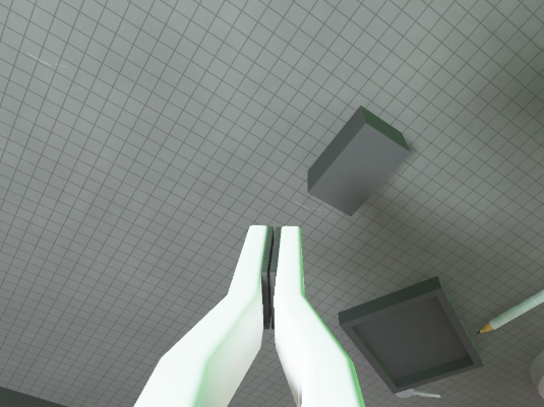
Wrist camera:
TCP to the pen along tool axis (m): 0.141
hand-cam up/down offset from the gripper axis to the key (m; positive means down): +0.310
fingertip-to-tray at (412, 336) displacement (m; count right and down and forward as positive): +0.101, +0.221, +0.145
